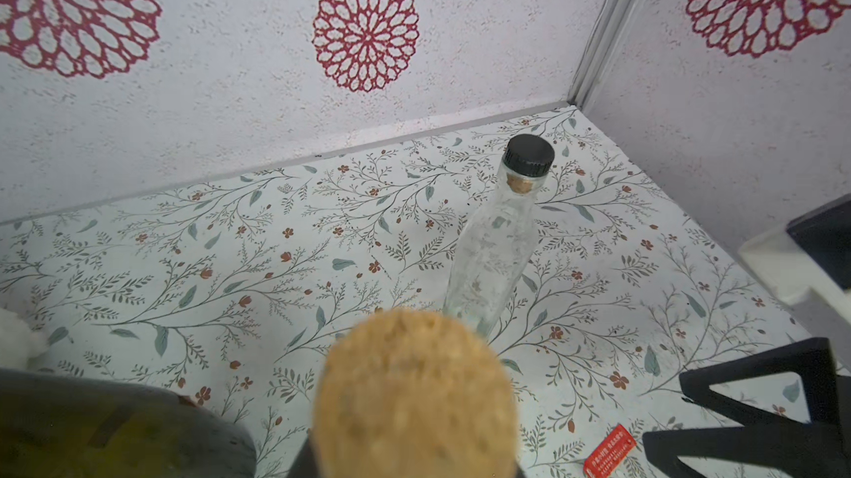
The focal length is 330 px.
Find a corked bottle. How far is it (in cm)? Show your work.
Pixel: (498, 237)
Endpoints: (472, 217), (534, 249)
Apparent size = √((534 − 472)² + (249 − 217)²) = 70 px
True size ≈ 5.9 cm
Depth = focal length × true size / apparent size = 330 × 5.9 / 70 = 27.8 cm
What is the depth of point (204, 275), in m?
0.45
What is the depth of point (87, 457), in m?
0.17
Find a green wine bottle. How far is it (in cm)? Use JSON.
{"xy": [65, 445], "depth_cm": 16.0}
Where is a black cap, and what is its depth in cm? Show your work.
Pixel: (528, 156)
Endpoints: (506, 148), (552, 163)
Apparent size = √((552 − 506)² + (163 − 148)²) = 48 px
True size ≈ 3.0 cm
Depth = focal length × true size / apparent size = 330 × 3.0 / 48 = 20.6 cm
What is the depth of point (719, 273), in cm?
46.9
